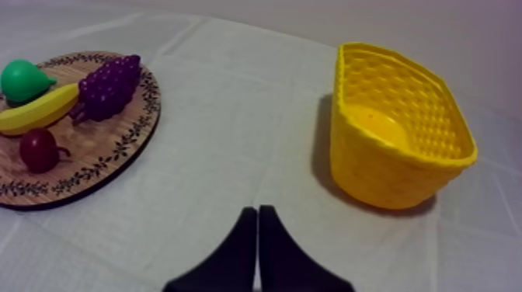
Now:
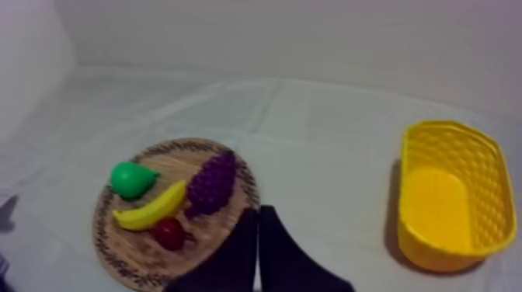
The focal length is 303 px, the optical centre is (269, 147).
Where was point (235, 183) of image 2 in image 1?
[136, 91]
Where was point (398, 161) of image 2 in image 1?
[328, 94]
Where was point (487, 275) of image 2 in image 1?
[440, 223]
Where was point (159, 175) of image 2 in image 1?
[55, 84]
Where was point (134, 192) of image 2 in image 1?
[22, 97]
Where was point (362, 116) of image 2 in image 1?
[288, 56]
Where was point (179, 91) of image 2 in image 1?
[97, 18]
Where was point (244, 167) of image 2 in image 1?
[149, 77]
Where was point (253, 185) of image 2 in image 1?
[156, 94]
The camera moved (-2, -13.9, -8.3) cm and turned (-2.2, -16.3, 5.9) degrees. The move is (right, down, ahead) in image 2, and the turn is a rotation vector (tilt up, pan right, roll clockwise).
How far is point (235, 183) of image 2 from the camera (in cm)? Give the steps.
Same point in image 1: (136, 91)
Lens distortion: too large to triangulate
Estimated depth ≈ 50.1 cm
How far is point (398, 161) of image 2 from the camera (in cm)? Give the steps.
Same point in image 1: (328, 94)
Lens distortion: too large to triangulate
Estimated depth ≈ 51.1 cm
